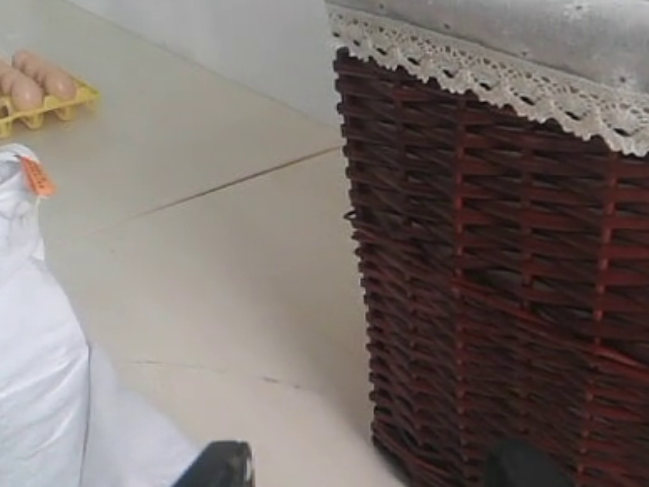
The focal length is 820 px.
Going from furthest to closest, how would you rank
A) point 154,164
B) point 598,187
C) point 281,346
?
point 154,164 > point 281,346 > point 598,187

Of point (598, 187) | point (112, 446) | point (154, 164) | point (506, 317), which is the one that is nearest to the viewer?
point (598, 187)

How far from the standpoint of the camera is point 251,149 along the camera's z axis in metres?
1.117

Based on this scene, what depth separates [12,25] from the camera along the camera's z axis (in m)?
1.725

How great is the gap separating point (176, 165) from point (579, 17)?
82.8cm

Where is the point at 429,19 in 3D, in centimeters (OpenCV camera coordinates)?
(4.9, -10.5, 38.7)

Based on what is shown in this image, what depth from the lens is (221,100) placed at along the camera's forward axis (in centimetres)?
128.1

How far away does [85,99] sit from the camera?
128.5cm

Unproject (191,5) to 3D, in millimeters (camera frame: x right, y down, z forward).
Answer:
(-222, -398, 1410)

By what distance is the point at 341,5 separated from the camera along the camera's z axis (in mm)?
440

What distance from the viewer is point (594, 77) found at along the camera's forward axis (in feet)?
1.057

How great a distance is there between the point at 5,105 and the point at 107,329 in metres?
0.611

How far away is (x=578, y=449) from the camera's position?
422 mm

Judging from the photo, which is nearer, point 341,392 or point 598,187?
point 598,187

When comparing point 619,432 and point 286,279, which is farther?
point 286,279

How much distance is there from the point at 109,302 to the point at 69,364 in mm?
117

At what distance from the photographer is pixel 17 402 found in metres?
0.680

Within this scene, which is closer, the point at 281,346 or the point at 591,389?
the point at 591,389

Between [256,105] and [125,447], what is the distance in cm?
73.4

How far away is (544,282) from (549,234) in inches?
1.05

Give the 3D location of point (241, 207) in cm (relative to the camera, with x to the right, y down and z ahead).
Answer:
(-9.8, -4.2, 97.3)

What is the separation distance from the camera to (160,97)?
1316mm

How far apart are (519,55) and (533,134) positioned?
3.6 cm
